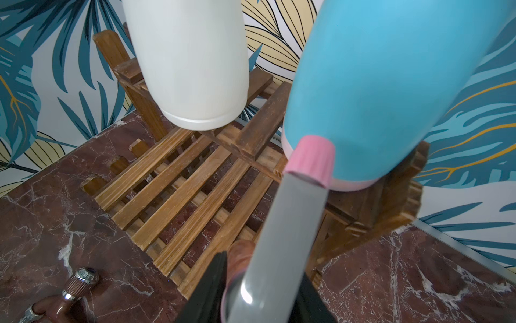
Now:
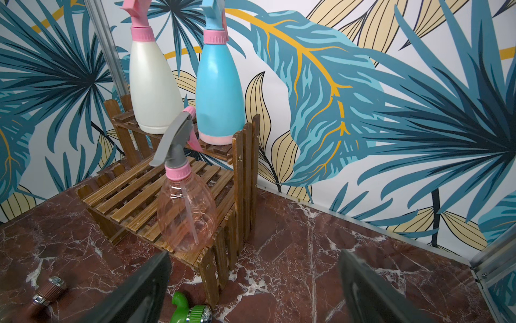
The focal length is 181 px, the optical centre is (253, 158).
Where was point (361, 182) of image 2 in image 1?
[507, 210]
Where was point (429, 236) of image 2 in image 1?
out of view
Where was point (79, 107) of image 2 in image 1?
[84, 25]
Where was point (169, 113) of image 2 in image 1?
[222, 90]
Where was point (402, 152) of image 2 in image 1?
out of view
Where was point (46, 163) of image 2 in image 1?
[61, 105]
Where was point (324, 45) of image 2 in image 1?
out of view
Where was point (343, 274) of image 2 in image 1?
on the gripper
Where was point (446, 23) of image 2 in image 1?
out of view
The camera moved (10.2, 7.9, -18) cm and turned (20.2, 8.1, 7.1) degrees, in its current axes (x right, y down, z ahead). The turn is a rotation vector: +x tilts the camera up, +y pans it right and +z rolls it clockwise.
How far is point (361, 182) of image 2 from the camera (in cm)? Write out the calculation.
Match in image 1: (507, 210)
Lens distortion: small
With the camera's turn undone = (507, 210) rotated by (-20.2, -8.1, -7.1) degrees = (477, 241)
Disparity in x = 477 − 361 = 116 px
Pixels from centre = 477 − 253 = 224 px
Depth = (focal length × move right − pixels from centre × move ahead) / disparity = (181 × 10.2 − 224 × (-18)) / 116 = (1846.2 − (-4032)) / 116 = 5878.2 / 116 = 50.7 cm
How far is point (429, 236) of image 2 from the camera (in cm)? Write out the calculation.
Match in image 1: out of view, so can't triangulate
Estimated depth ≈ 49.0 cm
